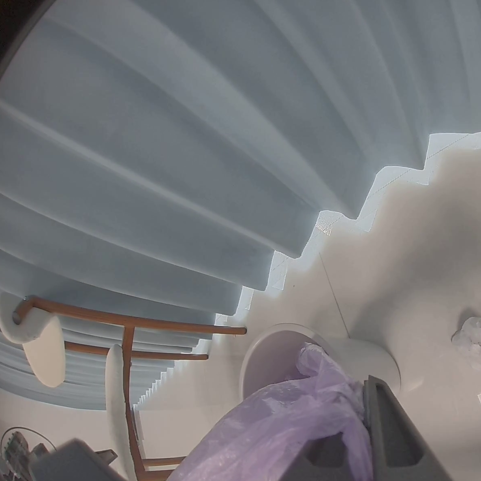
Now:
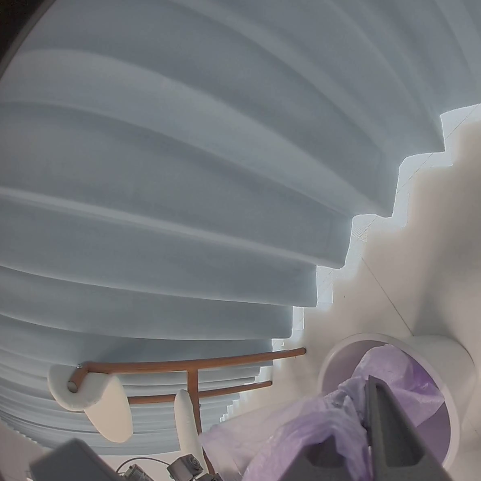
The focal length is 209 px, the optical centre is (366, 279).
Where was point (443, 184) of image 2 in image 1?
[413, 201]
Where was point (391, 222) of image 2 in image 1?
[355, 224]
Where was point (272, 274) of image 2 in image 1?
[227, 248]
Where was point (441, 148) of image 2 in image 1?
[421, 166]
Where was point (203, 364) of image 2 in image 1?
[141, 323]
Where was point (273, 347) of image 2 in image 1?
[215, 322]
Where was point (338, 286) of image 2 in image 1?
[291, 274]
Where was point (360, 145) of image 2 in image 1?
[342, 143]
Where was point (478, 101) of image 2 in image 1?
[469, 131]
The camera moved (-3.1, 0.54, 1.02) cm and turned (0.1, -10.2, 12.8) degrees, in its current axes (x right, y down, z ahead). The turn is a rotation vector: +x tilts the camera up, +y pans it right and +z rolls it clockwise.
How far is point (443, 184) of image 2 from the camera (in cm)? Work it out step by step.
Same point in image 1: (413, 201)
Lens distortion: too large to triangulate
Depth by eye ≈ 47.7 cm
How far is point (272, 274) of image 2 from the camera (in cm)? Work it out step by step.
Same point in image 1: (227, 248)
Lens distortion: too large to triangulate
Depth by eye ≈ 56.2 cm
